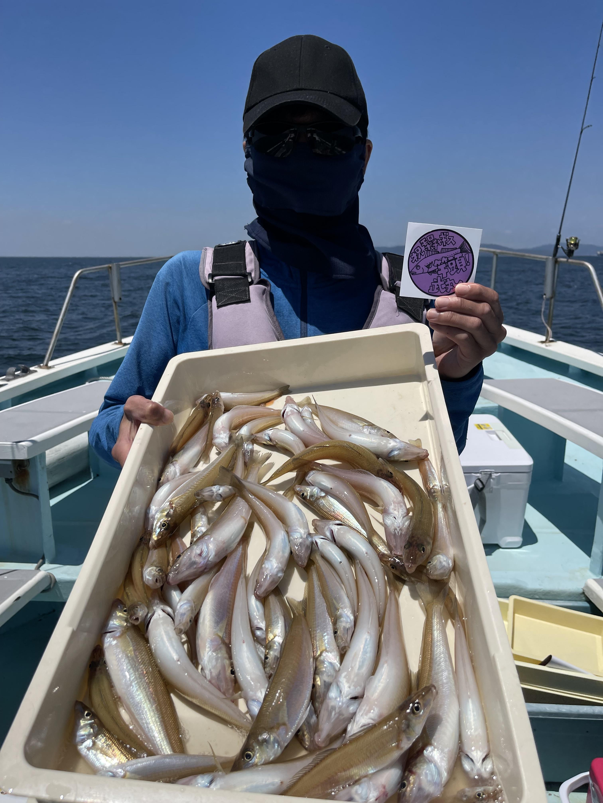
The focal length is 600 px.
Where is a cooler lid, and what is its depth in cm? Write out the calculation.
Location: (493, 448)
Edges: (467, 432), (531, 470)
Span in the image = sqrt((531 - 467)^2 + (470 - 432)^2) = 74 px
True span: about 18.2 cm
Distance from the camera = focal length * true span / span in the image = 600 * 18.2 / 74 = 147.6 cm
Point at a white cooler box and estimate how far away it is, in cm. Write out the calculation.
Location: (496, 479)
Edges: (486, 415), (507, 548)
Span in the image = sqrt((507 - 486)^2 + (548 - 415)^2) = 135 px
True span: about 32.5 cm
Distance from the camera = focal length * true span / span in the image = 600 * 32.5 / 135 = 144.4 cm
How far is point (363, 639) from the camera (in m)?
0.583
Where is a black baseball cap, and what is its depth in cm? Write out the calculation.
Location: (305, 80)
Edges: (251, 77), (362, 87)
Span in the image = sqrt((362 - 251)^2 + (87 - 77)^2) = 111 px
True span: about 15.7 cm
Distance from the camera = focal length * true span / span in the image = 600 * 15.7 / 111 = 84.9 cm
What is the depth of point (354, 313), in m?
0.959
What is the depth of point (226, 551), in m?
0.672
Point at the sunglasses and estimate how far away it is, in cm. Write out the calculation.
Location: (313, 133)
Edges: (245, 138), (364, 137)
Span in the image = sqrt((364 - 245)^2 + (138 - 137)^2) = 119 px
True span: about 17.5 cm
Distance from the camera = focal length * true span / span in the image = 600 * 17.5 / 119 = 88.2 cm
